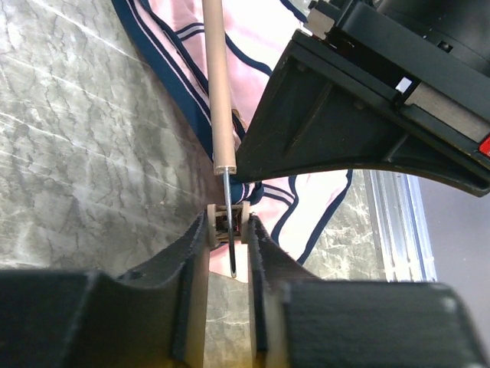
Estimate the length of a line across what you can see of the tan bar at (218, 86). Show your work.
Physical size ≈ 1.0 cm
Edges: (209, 87), (229, 86)
Size in the image = sqrt((229 - 209)^2 + (87 - 86)^2) = 20 px
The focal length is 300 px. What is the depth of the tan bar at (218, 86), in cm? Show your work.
Distance = focal length * physical size / size in the image = 300 * 1.0 / 20 = 15.0 cm
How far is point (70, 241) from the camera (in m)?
0.17
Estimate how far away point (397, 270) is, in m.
0.31
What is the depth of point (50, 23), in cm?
18.3
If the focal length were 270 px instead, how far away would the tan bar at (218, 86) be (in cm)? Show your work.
Distance = focal length * physical size / size in the image = 270 * 1.0 / 20 = 13.5 cm
